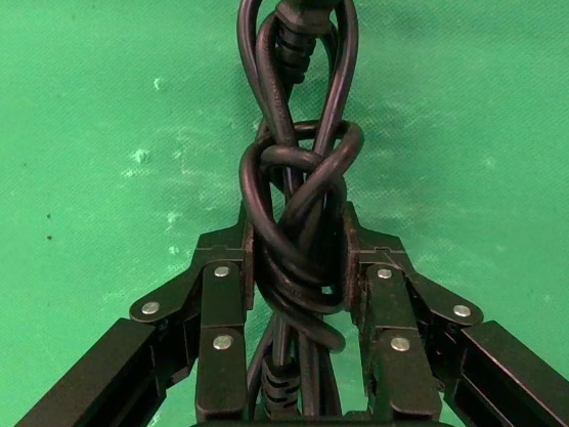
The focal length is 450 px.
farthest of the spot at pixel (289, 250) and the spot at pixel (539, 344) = the spot at pixel (539, 344)
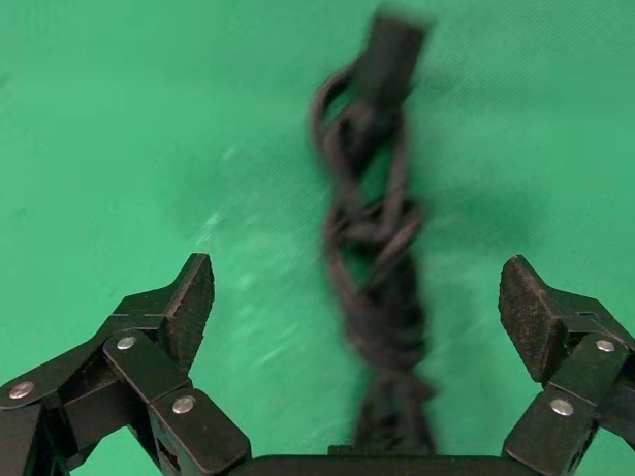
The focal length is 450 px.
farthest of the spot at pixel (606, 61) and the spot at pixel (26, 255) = the spot at pixel (26, 255)
